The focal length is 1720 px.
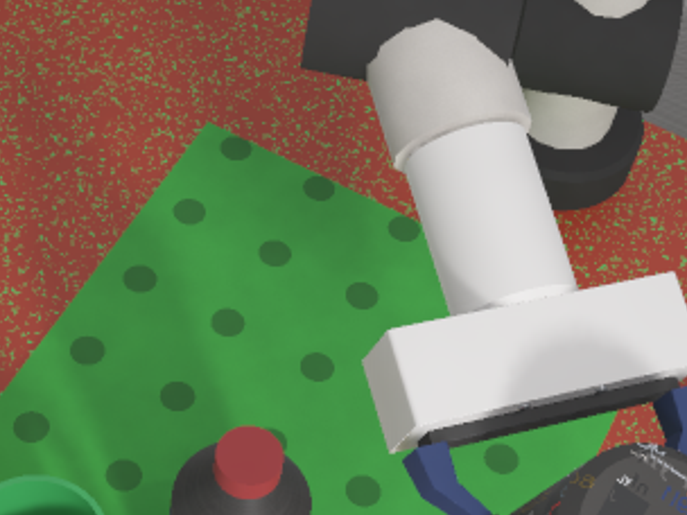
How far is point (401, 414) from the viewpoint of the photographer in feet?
2.179

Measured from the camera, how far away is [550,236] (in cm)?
69.2

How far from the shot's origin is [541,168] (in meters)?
1.010

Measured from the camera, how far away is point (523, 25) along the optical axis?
0.945m

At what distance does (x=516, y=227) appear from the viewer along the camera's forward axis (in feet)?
2.247

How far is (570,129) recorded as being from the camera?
3.302 ft

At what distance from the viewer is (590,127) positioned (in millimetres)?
1007
